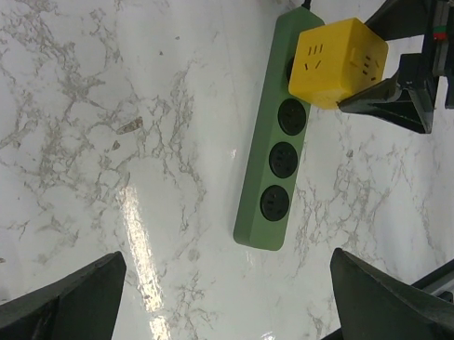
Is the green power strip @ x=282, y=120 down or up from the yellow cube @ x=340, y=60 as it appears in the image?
Down.
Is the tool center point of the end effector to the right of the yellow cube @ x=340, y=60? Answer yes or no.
No.
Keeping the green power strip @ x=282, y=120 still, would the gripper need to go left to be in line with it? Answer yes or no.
No.
